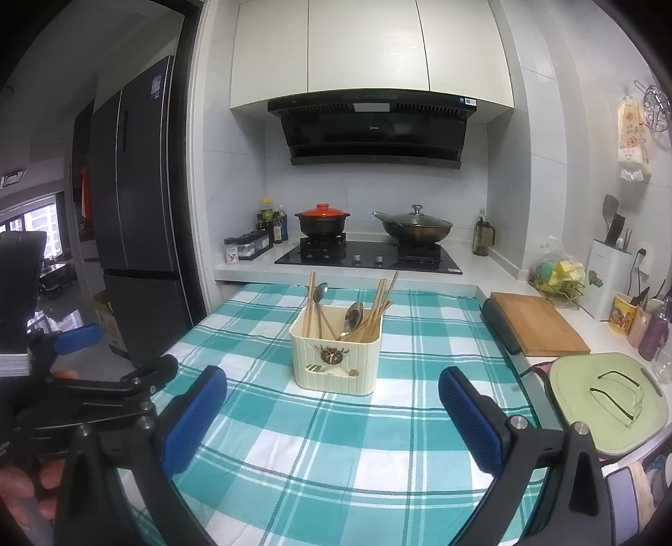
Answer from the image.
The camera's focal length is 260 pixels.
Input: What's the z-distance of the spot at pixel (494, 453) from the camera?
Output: 6.2 cm
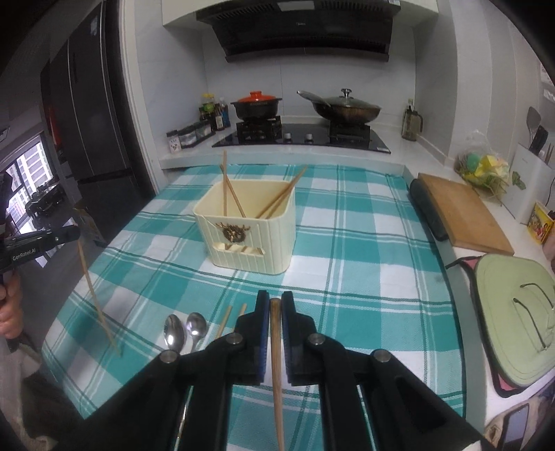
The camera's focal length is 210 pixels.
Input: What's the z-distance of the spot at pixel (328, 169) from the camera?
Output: 69.7 cm
